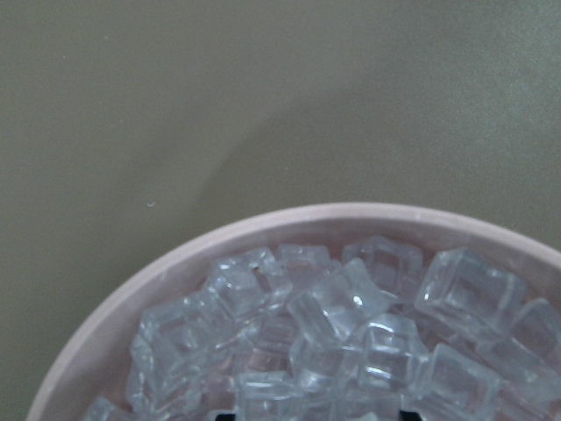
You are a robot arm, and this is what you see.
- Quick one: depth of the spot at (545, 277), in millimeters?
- 183 millimeters
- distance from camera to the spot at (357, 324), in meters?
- 0.150 meters
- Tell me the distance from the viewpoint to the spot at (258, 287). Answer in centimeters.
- 15.8 centimeters
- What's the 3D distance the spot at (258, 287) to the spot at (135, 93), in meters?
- 0.121 meters
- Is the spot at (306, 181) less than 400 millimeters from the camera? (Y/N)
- Y
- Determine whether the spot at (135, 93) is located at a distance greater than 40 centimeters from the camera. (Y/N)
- N
